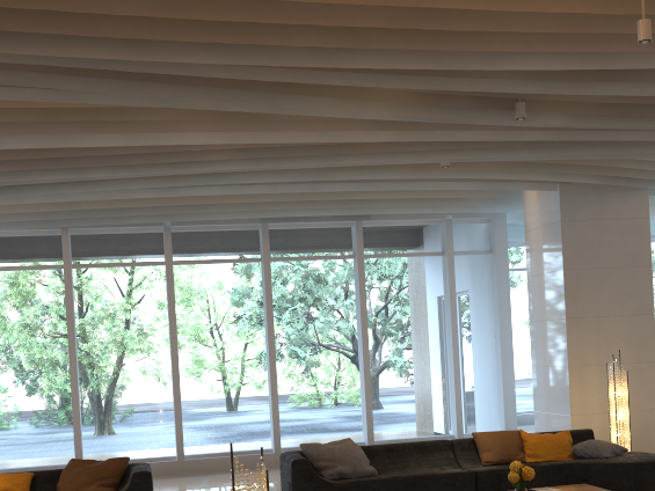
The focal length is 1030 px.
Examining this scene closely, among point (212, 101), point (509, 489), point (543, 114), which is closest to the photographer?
point (212, 101)

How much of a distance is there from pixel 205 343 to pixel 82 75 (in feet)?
26.1

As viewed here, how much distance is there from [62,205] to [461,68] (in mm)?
8013

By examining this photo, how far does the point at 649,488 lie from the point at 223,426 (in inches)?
262

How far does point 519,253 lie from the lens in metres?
19.9

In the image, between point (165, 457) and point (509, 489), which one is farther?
point (165, 457)

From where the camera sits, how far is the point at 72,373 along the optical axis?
1419 centimetres

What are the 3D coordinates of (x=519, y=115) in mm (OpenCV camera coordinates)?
(1629, -1093, 8815)

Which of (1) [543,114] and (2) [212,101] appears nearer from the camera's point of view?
(2) [212,101]

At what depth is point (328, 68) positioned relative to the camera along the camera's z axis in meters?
7.40

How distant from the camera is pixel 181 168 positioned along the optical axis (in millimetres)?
10553

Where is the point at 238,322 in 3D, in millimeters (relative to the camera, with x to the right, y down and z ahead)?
(-1289, 1118, 14911)

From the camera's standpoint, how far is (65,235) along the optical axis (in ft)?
47.2

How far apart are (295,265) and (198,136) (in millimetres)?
6060

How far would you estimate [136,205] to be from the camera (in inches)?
545

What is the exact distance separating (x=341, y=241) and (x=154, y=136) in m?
6.41

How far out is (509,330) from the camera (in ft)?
50.6

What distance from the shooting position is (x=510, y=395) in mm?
15315

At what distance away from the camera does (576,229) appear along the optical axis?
1317cm

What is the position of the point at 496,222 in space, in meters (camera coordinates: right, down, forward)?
(2.56, -0.34, 15.57)

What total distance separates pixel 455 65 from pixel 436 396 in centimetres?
889

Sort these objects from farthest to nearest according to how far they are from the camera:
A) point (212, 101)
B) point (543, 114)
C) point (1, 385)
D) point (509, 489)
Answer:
point (1, 385)
point (509, 489)
point (543, 114)
point (212, 101)
